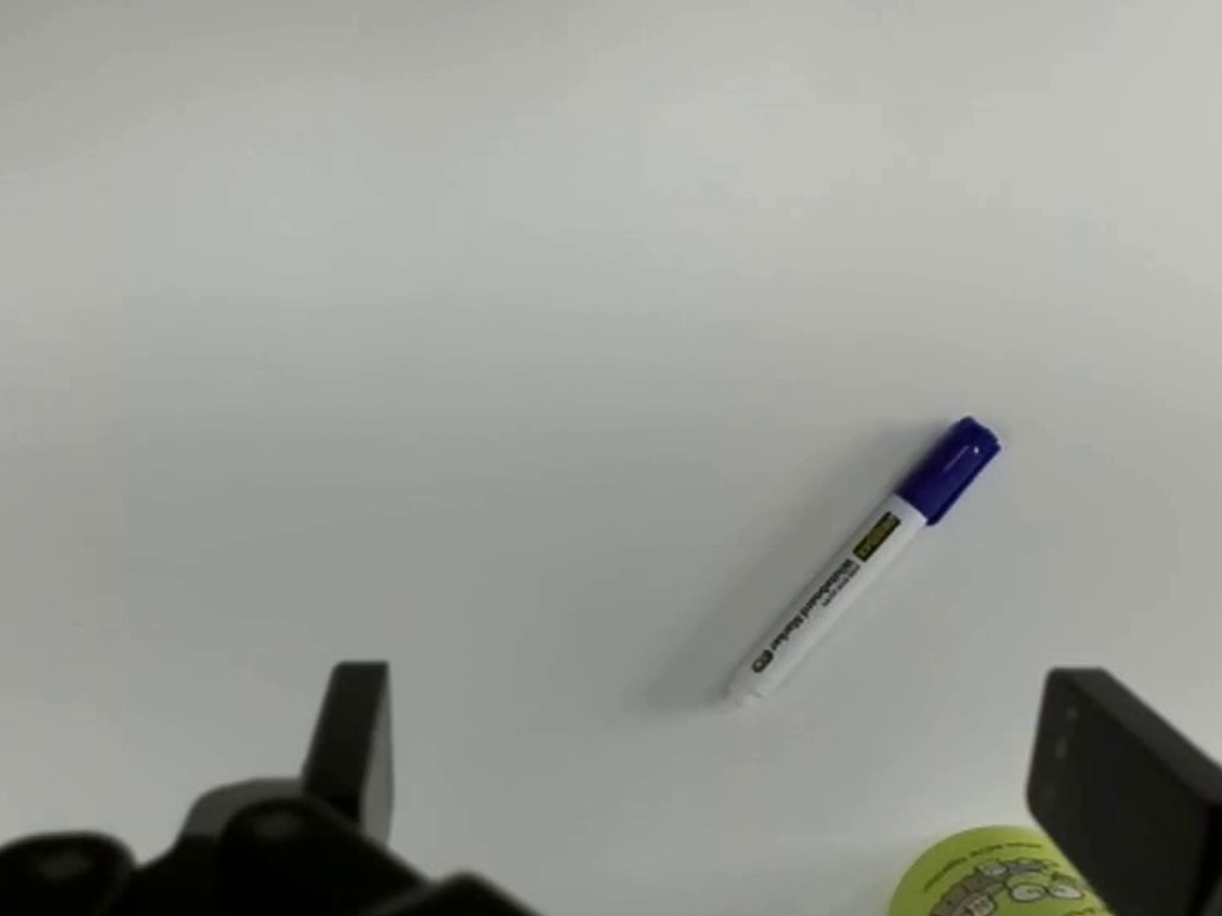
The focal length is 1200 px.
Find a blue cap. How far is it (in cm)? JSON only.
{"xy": [965, 449], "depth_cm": 42.7}
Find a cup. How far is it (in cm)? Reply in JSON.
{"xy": [993, 907], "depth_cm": 42.1}
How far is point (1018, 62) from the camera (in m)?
0.41
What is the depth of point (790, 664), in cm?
44.5
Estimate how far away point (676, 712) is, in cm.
46.3
